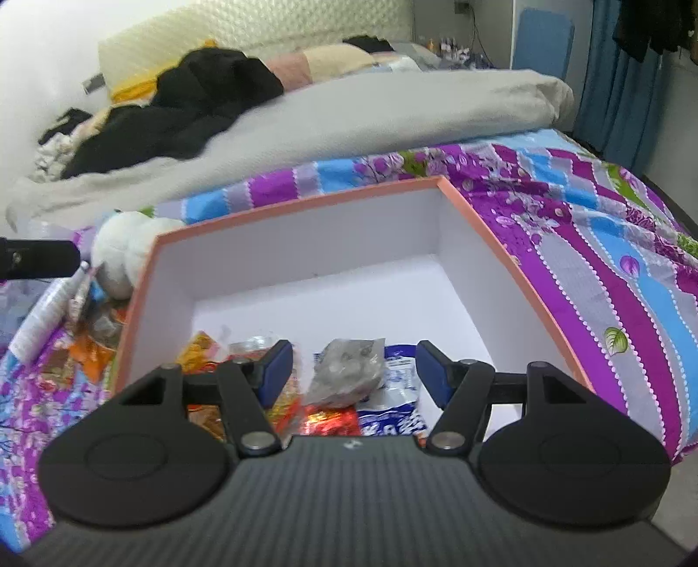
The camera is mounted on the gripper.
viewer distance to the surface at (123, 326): 348 mm
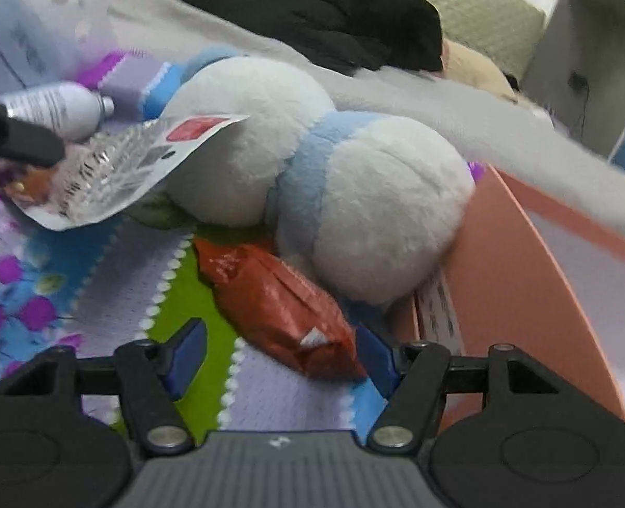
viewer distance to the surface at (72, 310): 178 mm
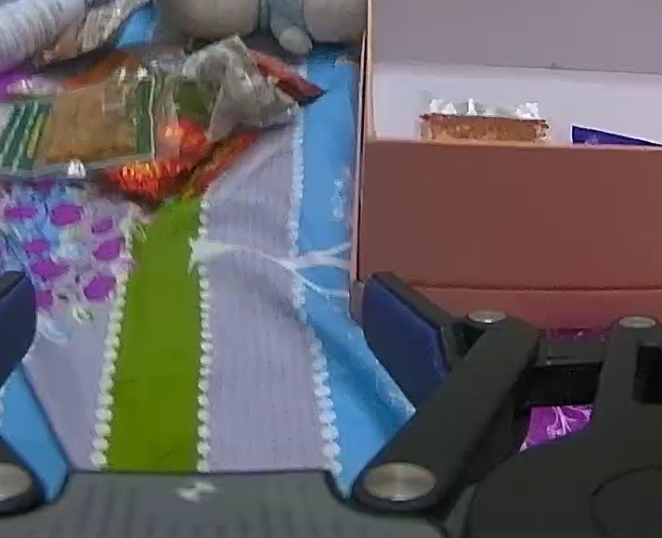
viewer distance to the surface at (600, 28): 552 mm
